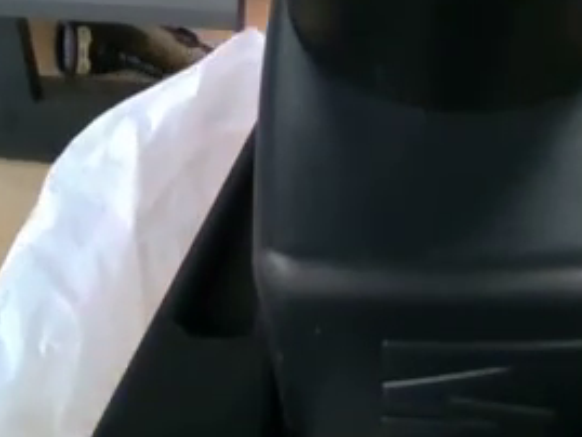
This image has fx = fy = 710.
Depth-wise, the spot at pixel <546, 44> or the bag at <89, 301>: which comes first?
=> The spot at pixel <546, 44>
Find the difference in distance from the camera, the spot at pixel <202, 16> versus the spot at pixel <429, 364>. I need it in mm.
=> 501mm
Estimate how far the spot at pixel <531, 409> lies from the bag at <89, 301> in the physical scene. I need it in mm.
=> 162mm
In three-dimensional space, how far apart are the spot at pixel <546, 44> and the spot at pixel <202, 16> (mm)?
=> 536mm
Quick check: how far is the spot at pixel <524, 102> from the spot at pixel <461, 53> (mm)?
=> 9mm
